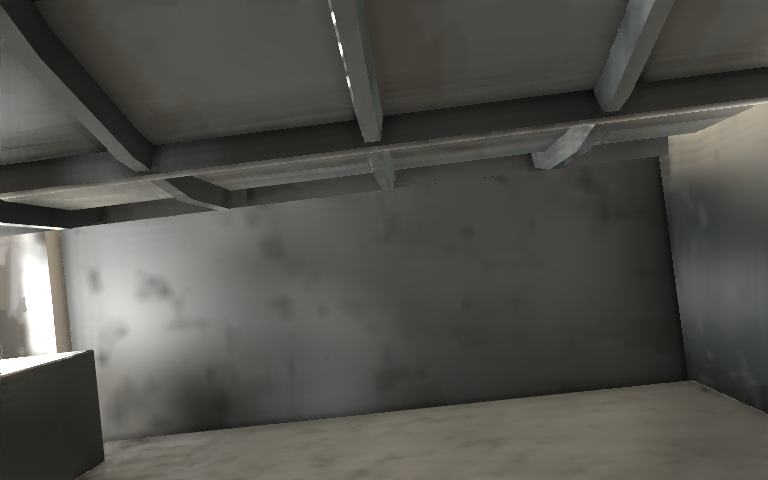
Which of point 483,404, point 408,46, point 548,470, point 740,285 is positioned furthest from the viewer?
point 483,404

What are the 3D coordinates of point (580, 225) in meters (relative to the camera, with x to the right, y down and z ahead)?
(0.207, -0.015, 0.664)

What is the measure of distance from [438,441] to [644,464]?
0.562 ft

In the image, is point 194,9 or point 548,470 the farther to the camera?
point 548,470

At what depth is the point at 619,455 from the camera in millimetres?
454

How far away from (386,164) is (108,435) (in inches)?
22.27

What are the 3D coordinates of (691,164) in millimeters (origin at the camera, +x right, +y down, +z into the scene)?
(285, -70, 586)

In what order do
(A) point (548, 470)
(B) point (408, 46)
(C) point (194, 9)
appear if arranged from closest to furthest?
(C) point (194, 9), (B) point (408, 46), (A) point (548, 470)

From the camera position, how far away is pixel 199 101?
22.0 cm

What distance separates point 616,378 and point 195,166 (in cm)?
54.8

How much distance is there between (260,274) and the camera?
68.1cm

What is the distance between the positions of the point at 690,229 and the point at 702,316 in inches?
3.29

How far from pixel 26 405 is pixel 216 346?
0.21 metres

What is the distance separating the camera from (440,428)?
579 millimetres

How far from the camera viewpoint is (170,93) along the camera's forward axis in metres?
0.21

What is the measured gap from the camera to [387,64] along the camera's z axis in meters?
0.21

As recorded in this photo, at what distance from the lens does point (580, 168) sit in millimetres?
666

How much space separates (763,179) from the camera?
470 millimetres

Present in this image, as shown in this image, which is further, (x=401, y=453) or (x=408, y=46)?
(x=401, y=453)

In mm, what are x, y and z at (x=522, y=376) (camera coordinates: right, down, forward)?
(145, 143, 663)

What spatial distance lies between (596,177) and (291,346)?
370mm

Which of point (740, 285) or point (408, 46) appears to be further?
point (740, 285)

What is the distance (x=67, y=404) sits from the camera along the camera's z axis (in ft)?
1.80
